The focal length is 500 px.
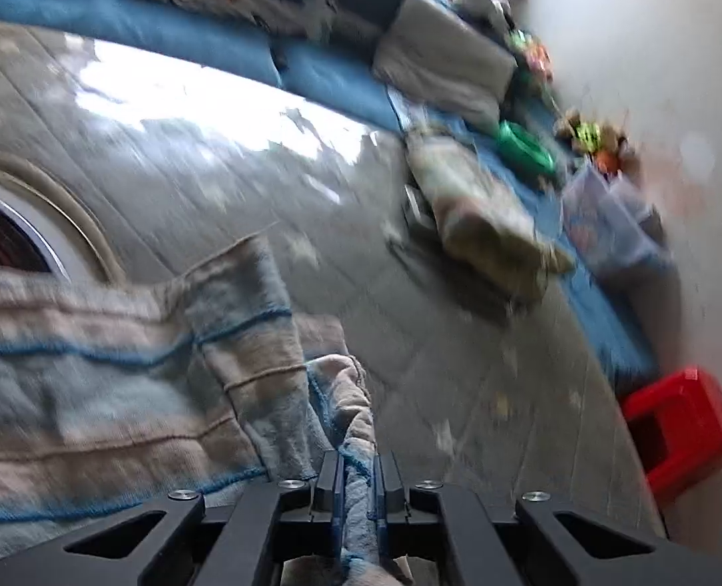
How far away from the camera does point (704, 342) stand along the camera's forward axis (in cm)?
140.4

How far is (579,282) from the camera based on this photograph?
146.1 cm

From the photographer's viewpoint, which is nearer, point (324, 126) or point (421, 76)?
point (324, 126)

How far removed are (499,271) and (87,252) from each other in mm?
345

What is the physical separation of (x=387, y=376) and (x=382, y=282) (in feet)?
0.277

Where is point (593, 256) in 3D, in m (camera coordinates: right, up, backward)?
(0.809, 0.140, -1.581)

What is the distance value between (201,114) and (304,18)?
145.8cm

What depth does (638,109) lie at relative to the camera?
1.773 meters

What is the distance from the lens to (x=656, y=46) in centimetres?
170.2

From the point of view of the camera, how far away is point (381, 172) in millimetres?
473

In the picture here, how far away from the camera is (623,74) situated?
1851 millimetres

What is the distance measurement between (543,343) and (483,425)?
6.30 inches

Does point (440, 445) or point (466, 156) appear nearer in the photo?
point (440, 445)

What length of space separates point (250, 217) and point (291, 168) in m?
0.084

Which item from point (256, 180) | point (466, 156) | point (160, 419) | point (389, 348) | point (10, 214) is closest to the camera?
point (160, 419)

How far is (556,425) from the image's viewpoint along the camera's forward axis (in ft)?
1.242

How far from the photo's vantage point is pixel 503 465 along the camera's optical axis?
1.024ft

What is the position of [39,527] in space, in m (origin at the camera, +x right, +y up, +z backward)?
(-0.113, -0.079, -0.130)

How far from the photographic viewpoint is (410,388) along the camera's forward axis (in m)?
0.310

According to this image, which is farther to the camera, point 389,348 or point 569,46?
point 569,46

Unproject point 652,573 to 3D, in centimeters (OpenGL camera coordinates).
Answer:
(4.6, -4.2, -5.8)

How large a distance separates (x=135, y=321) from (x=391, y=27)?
191.9 cm

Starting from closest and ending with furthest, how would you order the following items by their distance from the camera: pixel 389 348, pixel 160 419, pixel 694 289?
pixel 160 419, pixel 389 348, pixel 694 289
